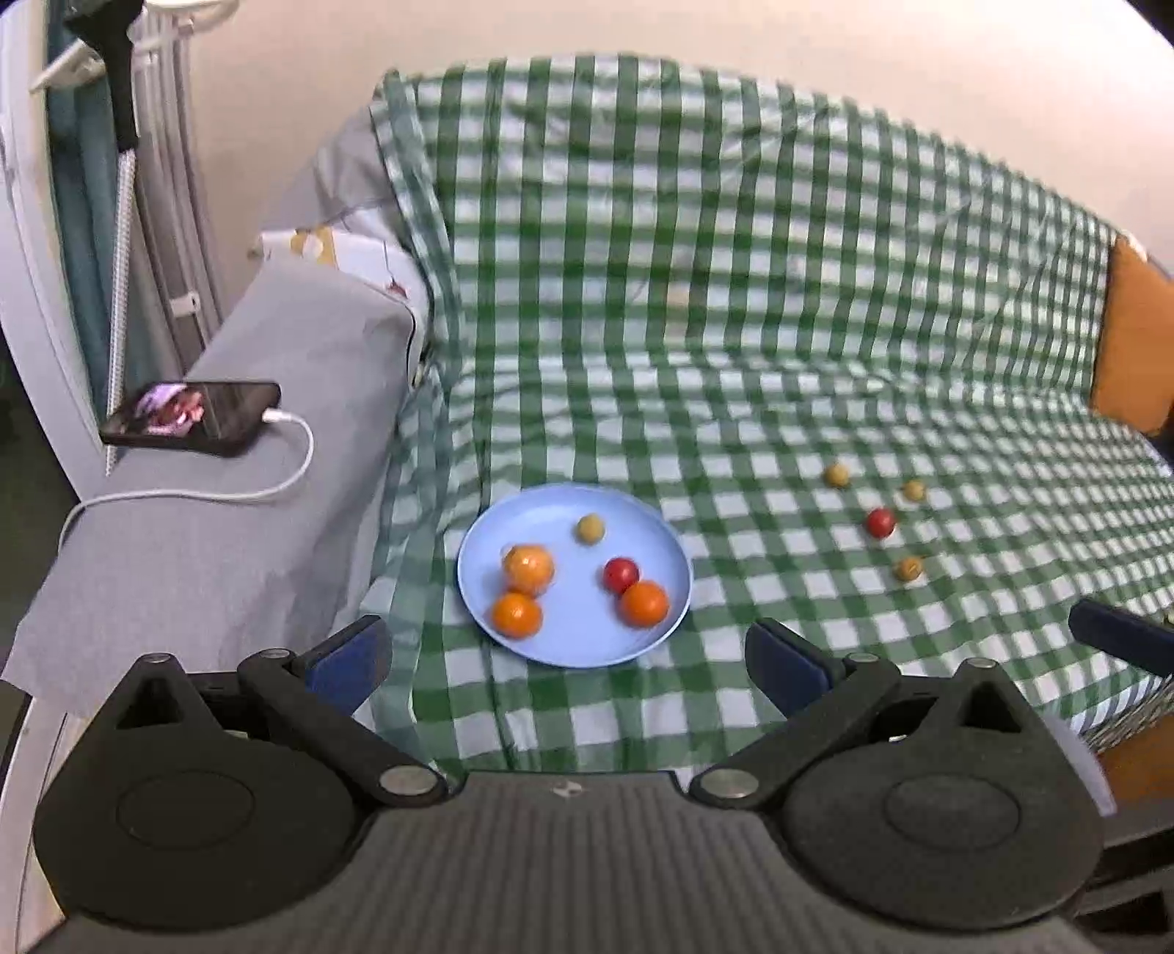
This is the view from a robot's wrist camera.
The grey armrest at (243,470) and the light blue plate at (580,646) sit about 28 centimeters from each other.
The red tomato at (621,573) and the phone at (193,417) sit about 36 centimeters from each other.
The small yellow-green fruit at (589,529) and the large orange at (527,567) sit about 10 centimeters from each other.
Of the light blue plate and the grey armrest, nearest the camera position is the grey armrest.
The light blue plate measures 19 centimeters across.
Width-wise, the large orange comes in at 4 centimeters.
